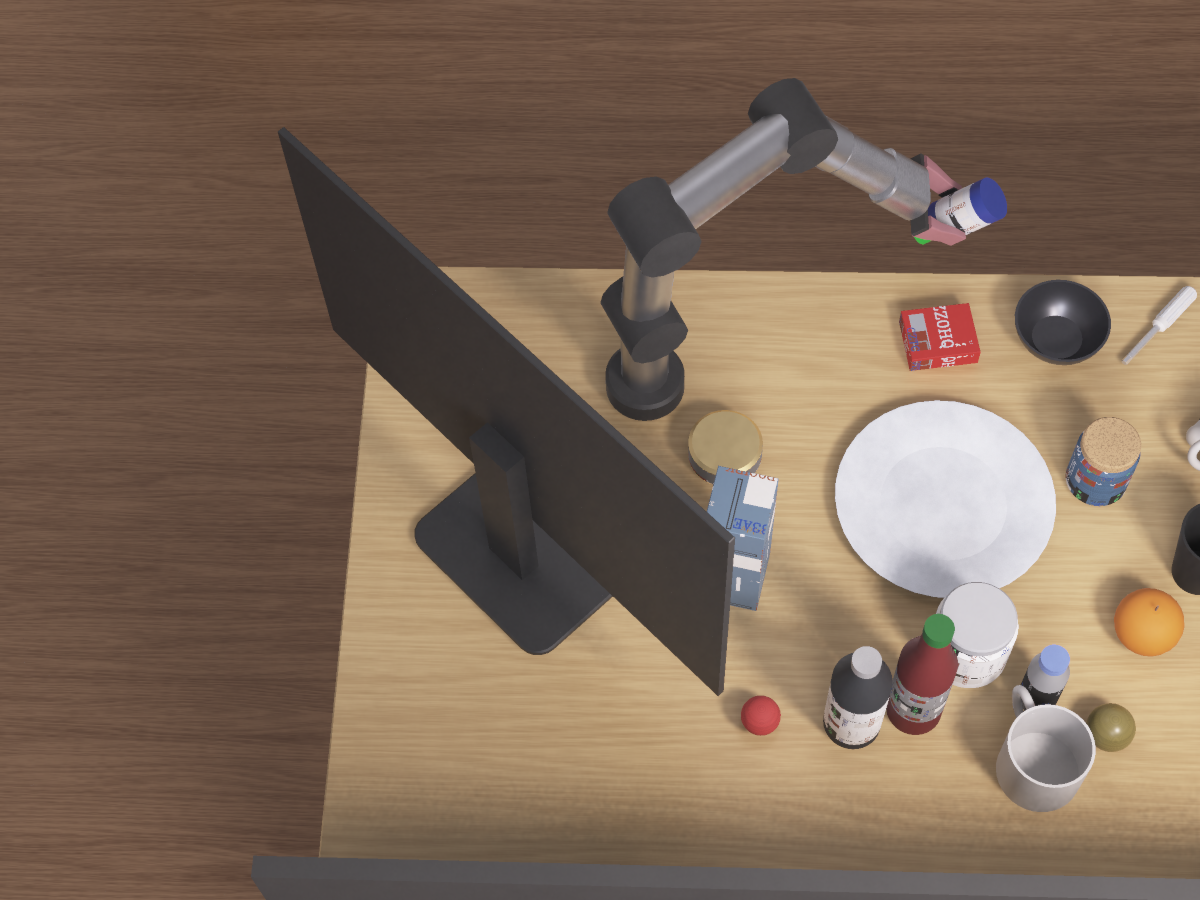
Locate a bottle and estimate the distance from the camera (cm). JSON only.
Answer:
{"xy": [1047, 675], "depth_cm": 212.4}

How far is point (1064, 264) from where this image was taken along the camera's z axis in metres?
3.260

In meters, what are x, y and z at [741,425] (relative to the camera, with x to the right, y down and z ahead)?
(0.162, -0.028, 2.340)

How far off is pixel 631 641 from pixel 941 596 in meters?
0.345

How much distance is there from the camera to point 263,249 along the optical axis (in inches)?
130.48

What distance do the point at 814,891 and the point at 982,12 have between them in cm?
206.2

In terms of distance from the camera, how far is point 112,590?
9.992 feet

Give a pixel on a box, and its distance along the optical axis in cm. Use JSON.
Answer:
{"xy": [939, 337], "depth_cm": 239.5}

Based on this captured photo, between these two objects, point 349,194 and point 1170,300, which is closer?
point 349,194

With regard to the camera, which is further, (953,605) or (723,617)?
(953,605)

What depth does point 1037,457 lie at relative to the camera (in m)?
2.329

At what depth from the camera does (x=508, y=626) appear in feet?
7.420

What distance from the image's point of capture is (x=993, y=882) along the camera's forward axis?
184.3 centimetres

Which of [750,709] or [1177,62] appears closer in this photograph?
[750,709]

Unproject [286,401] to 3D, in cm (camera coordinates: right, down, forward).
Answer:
(-48.8, -7.5, 318.4)

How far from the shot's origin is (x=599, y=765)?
2196 mm

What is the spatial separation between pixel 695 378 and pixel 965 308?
329 mm

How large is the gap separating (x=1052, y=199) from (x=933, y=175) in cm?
99.7

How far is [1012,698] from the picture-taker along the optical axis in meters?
2.180
